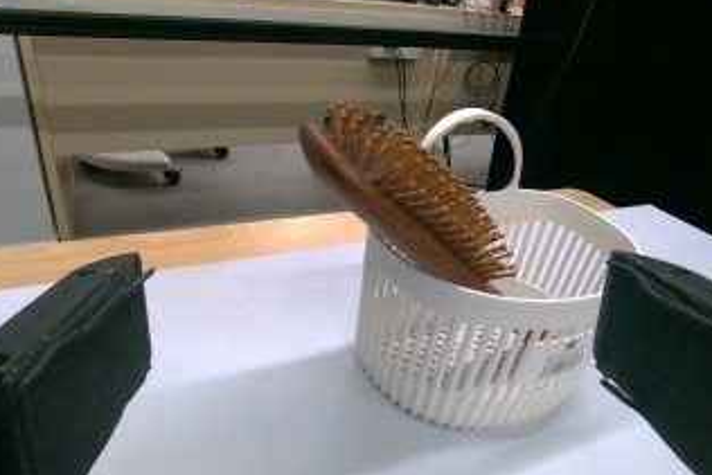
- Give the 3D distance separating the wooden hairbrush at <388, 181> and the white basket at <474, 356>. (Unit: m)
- 0.107 metres
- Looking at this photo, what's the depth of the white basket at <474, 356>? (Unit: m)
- 0.248 metres
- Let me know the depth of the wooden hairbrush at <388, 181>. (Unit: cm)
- 20.3 centimetres
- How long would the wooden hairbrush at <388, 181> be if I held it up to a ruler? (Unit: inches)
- 4.3 inches
